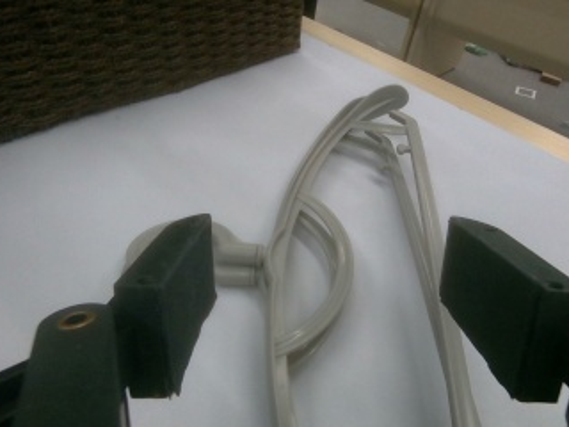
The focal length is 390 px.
The picture puts the surface at (120, 324) at a depth of 2.8 inches.
The distance from the camera to the surface at (196, 68) is 15.7 inches.
Between the surface at (505, 269) and the surface at (516, 168), the greater distance from the camera belongs to the surface at (516, 168).
The distance between the lens and the surface at (265, 203) is 11.6 inches.
